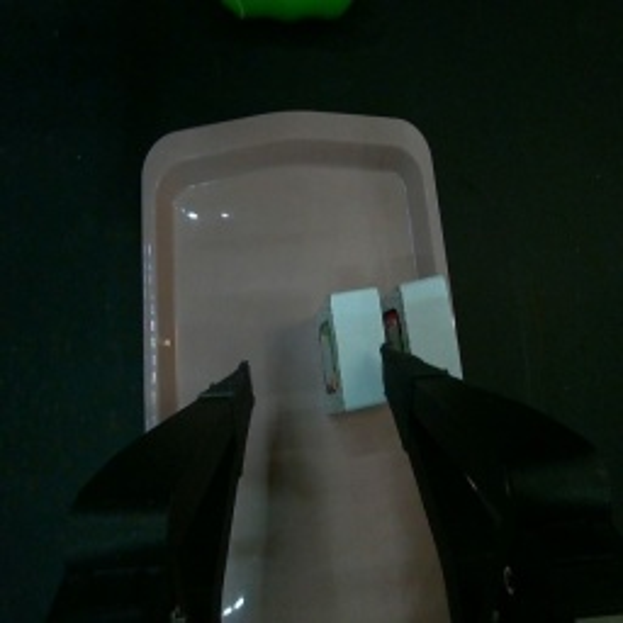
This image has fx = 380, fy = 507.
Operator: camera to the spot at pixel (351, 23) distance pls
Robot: 19 cm.
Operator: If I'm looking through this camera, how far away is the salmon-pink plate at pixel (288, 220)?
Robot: 18 cm.
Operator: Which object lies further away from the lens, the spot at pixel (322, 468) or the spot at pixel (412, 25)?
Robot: The spot at pixel (412, 25).
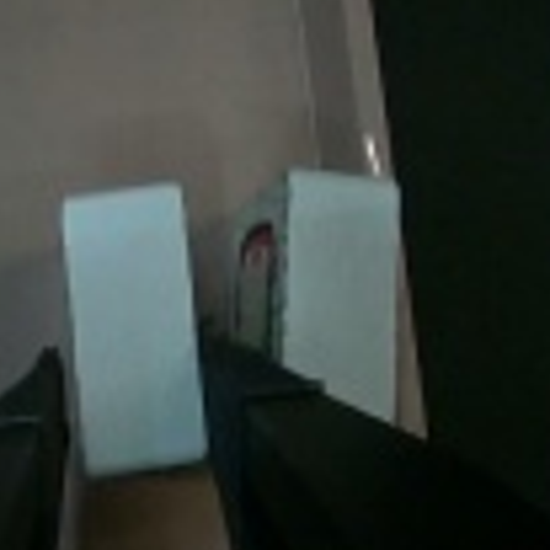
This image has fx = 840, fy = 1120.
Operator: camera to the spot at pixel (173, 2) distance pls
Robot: 16 cm.
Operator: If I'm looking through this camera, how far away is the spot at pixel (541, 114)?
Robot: 18 cm.
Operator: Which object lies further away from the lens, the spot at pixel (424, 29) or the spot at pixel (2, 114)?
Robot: The spot at pixel (424, 29).
